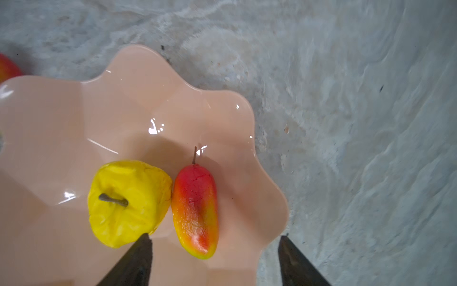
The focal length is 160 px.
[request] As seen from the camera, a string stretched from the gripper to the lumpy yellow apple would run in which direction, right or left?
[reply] left
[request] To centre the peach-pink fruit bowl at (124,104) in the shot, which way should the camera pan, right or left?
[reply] left
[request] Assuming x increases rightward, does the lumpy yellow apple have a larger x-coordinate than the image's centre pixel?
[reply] no
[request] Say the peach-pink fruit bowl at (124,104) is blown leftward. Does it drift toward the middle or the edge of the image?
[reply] the edge
